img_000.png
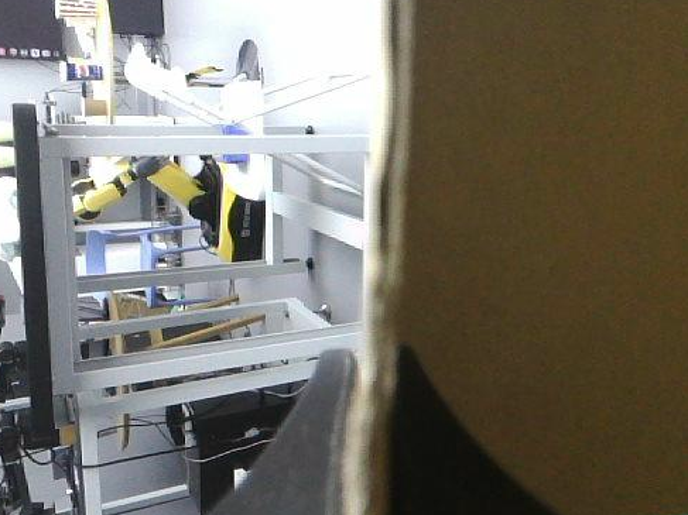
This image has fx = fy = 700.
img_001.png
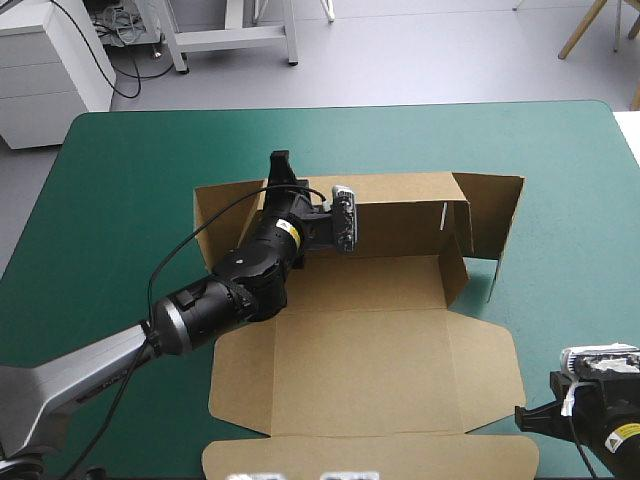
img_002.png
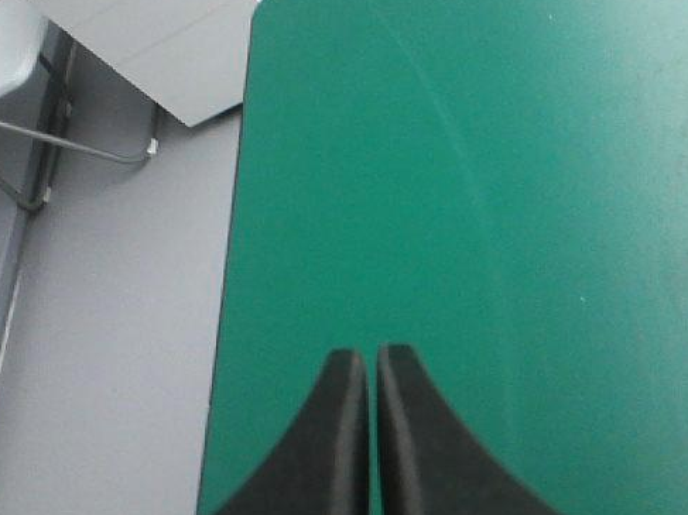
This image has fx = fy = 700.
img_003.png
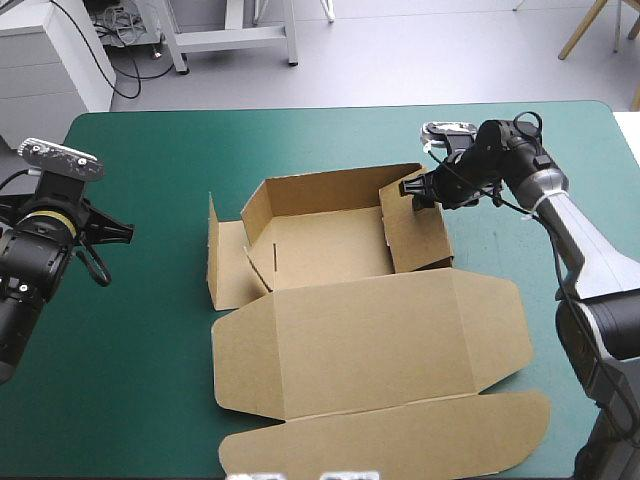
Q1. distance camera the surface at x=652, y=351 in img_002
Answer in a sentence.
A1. Along the camera's viewing axis, the surface at x=652, y=351 in img_002 is 33 cm out.

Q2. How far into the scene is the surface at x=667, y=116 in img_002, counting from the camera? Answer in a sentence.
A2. Measured from the camera, the surface at x=667, y=116 in img_002 is 37 cm away.

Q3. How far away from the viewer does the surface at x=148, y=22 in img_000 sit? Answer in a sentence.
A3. The camera is separated from the surface at x=148, y=22 in img_000 by 416 cm.

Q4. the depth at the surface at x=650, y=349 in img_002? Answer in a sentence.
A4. From where the picture was taken, the surface at x=650, y=349 in img_002 is about 33 cm away.

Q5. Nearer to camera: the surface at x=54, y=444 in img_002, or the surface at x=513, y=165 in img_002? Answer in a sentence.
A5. Of the two, the surface at x=54, y=444 in img_002 and the surface at x=513, y=165 in img_002, the one nearest the camera is the surface at x=513, y=165 in img_002.

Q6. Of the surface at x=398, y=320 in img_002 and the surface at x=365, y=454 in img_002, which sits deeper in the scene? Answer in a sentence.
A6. Looking at the surface at x=398, y=320 in img_002 and the surface at x=365, y=454 in img_002, the one further back is the surface at x=398, y=320 in img_002.

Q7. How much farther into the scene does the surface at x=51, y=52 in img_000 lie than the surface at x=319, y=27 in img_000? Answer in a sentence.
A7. The difference in camera distance, the surface at x=51, y=52 in img_000 minus the surface at x=319, y=27 in img_000, is 163 cm.

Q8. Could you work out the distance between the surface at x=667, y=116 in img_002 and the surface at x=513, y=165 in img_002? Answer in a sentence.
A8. The actual distance between the surface at x=667, y=116 in img_002 and the surface at x=513, y=165 in img_002 is close to 9 cm.

